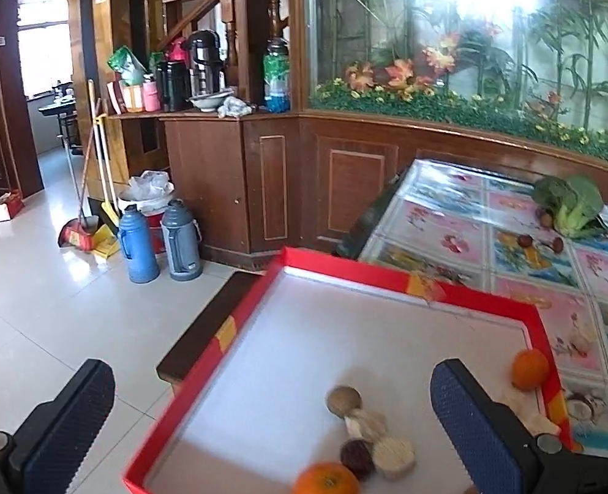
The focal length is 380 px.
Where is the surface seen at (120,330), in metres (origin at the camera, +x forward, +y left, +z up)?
(1.389, 0.749, -0.344)

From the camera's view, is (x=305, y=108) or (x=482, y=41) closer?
(x=482, y=41)

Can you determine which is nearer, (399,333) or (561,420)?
(561,420)

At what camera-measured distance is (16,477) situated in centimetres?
4.6

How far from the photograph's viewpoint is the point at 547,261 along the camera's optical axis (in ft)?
1.456

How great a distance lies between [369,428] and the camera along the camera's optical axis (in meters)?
0.208

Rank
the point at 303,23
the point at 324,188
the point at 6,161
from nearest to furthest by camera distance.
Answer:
the point at 303,23, the point at 324,188, the point at 6,161

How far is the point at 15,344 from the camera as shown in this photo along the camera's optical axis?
1227 millimetres

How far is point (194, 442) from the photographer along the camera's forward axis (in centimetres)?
20.8

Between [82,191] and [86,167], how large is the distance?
0.164 m

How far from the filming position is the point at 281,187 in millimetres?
1632

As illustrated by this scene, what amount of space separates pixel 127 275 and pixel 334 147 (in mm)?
1171

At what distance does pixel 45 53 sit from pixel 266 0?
386.0 cm

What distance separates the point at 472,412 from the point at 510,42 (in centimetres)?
152.6

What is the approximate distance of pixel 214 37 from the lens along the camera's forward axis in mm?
1594

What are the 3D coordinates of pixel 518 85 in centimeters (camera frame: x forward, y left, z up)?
(119.1, -84.3, 62.2)

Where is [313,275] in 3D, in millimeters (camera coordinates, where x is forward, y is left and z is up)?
(368, -9, -28)

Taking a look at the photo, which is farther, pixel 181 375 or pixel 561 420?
pixel 181 375

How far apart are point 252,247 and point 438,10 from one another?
1302 millimetres

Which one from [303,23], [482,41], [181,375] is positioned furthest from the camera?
[303,23]

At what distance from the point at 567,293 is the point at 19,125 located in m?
3.760

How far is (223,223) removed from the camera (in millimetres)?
1706

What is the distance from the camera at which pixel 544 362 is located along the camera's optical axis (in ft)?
0.810
